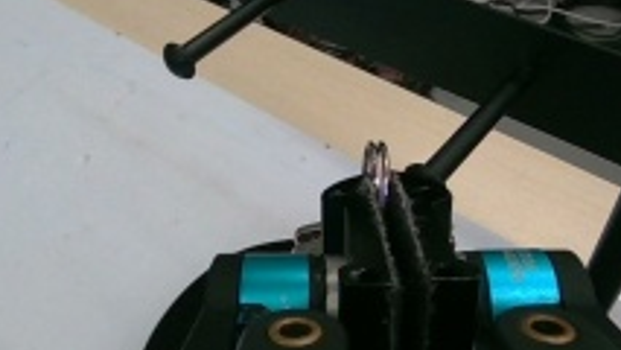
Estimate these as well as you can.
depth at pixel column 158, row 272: 33 cm.
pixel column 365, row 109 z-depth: 42 cm.
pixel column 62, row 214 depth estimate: 37 cm.
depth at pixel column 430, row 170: 9 cm.
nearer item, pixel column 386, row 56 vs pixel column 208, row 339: Pixel column 208, row 339.
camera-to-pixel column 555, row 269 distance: 8 cm.
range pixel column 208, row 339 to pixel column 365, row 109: 35 cm.
